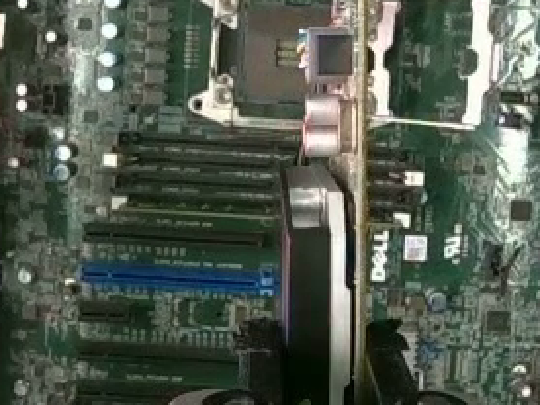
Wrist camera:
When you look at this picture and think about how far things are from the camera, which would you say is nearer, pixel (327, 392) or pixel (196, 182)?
pixel (327, 392)
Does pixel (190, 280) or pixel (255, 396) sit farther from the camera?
pixel (190, 280)
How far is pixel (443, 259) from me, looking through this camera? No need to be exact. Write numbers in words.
forty centimetres
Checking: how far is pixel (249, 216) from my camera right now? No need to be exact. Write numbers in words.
forty centimetres
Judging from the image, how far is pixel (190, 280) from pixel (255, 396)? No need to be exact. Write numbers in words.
twenty-eight centimetres
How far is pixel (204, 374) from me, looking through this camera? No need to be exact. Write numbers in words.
forty-one centimetres
